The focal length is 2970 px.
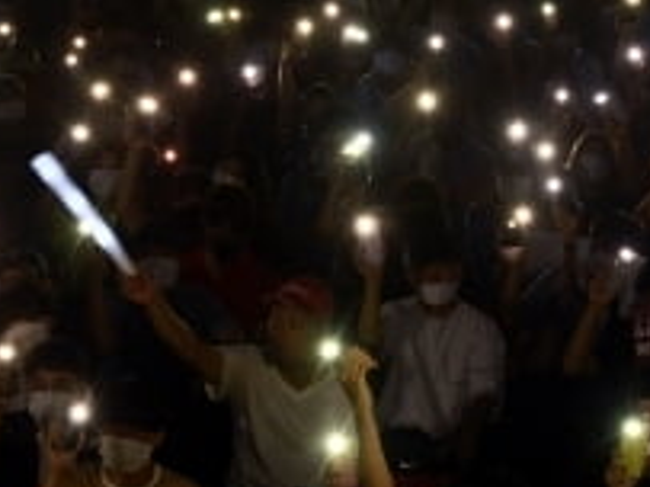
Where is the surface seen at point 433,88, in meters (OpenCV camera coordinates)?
(0.53, -0.76, 14.60)

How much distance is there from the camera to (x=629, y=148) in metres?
14.4

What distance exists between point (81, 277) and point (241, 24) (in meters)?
7.22

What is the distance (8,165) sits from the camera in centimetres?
1467

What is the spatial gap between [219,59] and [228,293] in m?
5.96

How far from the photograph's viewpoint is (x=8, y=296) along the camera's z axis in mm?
10436

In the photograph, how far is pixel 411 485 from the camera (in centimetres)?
848

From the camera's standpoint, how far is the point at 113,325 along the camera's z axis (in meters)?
11.1

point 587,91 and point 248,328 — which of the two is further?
point 587,91

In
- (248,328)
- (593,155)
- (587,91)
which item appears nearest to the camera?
(248,328)

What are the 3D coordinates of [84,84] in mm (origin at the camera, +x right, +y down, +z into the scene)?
(-1283, -847, 15834)

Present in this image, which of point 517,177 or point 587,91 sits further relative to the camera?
point 587,91

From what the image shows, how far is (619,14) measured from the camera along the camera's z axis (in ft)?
58.9

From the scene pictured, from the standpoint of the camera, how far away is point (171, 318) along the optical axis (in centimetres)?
974

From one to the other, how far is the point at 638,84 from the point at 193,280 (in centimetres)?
491

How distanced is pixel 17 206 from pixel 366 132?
172 cm

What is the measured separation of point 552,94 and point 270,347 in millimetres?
5983

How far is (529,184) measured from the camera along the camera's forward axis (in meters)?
13.3

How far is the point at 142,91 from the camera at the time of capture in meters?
15.1

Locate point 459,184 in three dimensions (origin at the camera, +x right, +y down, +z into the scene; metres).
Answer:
(0.62, -0.27, 13.69)

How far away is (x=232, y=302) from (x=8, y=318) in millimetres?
1405

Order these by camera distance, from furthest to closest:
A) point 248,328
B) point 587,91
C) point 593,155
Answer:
point 587,91, point 593,155, point 248,328

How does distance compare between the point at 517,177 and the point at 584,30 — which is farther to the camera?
the point at 584,30
